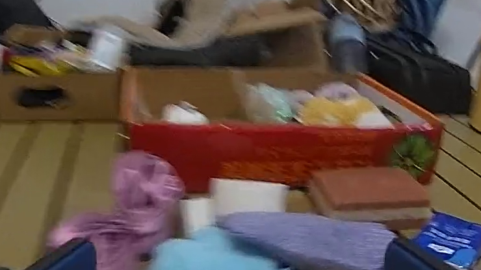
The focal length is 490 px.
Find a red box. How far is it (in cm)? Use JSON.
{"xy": [283, 146], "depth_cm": 44.9}
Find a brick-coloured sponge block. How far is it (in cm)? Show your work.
Pixel: (371, 195)
Edges: (309, 182), (430, 206)
Span in pixels = sqrt((430 - 309)^2 + (206 - 182)^2) = 123 px
True span: about 11.2 cm
Distance = focal length * true span / span in pixels = 490 * 11.2 / 123 = 44.6 cm
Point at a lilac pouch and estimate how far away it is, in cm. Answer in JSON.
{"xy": [309, 243], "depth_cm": 30.9}
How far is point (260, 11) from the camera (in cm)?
112.6
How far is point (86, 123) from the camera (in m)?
0.614
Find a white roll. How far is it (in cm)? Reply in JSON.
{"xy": [247, 195], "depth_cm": 37.2}
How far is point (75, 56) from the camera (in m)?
0.704
